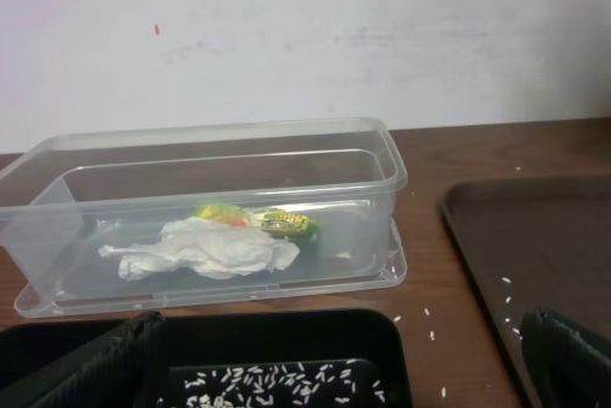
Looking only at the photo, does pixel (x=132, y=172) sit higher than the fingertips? yes
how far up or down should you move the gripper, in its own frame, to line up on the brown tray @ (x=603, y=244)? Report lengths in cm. 13.2 centimetres down
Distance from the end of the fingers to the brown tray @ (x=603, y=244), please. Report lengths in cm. 36.2 centimetres
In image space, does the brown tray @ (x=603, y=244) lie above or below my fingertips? above
